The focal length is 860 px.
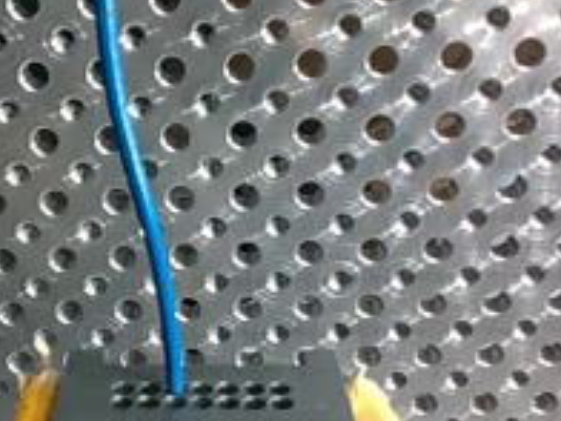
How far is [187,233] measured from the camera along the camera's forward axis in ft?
0.896

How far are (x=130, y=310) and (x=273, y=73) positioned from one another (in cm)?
9.4

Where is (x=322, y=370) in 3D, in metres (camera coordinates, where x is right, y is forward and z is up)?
(0.006, 0.120, -0.022)

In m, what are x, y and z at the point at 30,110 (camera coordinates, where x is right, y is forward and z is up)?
(-0.075, 0.255, 0.030)

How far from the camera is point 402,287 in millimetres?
284

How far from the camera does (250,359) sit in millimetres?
298

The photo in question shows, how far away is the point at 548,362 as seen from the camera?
299 mm

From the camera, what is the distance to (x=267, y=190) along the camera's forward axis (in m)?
0.269

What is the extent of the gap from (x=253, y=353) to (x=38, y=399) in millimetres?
178

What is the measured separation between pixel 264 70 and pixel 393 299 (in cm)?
8.7

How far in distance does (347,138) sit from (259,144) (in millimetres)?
26

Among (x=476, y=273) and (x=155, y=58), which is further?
(x=476, y=273)

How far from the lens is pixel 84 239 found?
27.3 centimetres

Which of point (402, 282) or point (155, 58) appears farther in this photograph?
point (402, 282)

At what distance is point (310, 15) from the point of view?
0.248m

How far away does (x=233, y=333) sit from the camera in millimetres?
289

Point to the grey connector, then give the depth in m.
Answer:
(204, 419), 0.109 m

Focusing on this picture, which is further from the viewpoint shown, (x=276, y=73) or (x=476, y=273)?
(x=476, y=273)
